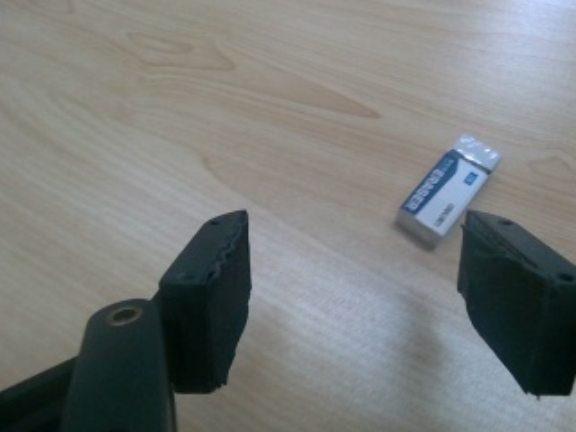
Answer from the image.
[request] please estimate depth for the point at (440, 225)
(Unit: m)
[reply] Depth: 0.127m.
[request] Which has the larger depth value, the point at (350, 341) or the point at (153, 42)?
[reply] The point at (153, 42) is the more distant one.
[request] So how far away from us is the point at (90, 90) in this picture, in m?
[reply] Maybe 0.185m.
